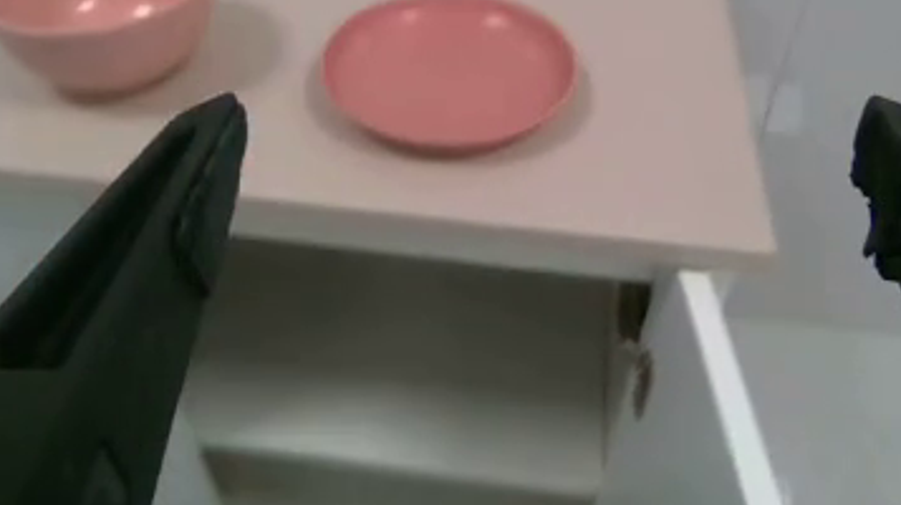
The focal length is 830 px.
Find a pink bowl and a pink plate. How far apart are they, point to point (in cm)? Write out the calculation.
Pink bowl: pixel (94, 3), depth ≈ 58.0 cm
Pink plate: pixel (450, 71), depth ≈ 57.5 cm
Difference across the image ≈ 25.6 cm
Depth difference = 58.0 - 57.5 = 0.5 cm
Distance = √(difference across the image² + depth difference²) = √(25.6² + 0.5²) = 25.6 cm
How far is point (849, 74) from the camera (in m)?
1.10
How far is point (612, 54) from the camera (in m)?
0.59
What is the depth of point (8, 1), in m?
0.54
